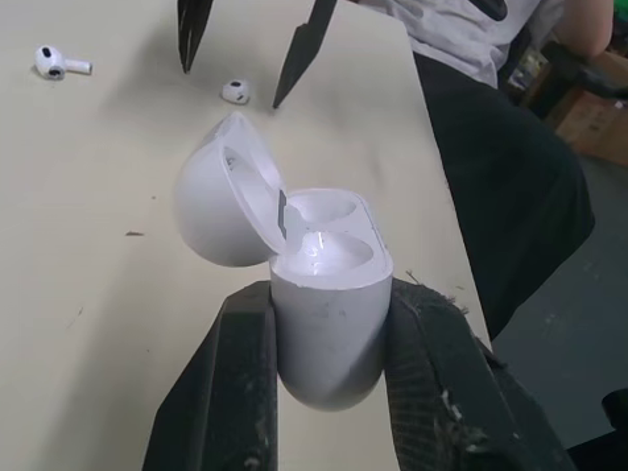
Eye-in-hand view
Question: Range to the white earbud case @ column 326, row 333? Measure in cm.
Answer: 8.0 centimetres

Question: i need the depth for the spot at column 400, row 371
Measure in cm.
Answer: 7.8 centimetres

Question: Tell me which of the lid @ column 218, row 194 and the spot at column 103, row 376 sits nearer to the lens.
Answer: the lid @ column 218, row 194

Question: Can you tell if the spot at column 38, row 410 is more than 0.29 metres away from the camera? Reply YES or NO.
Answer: NO

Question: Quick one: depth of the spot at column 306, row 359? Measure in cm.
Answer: 8.3 centimetres

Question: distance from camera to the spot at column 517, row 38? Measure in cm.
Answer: 101.2 centimetres

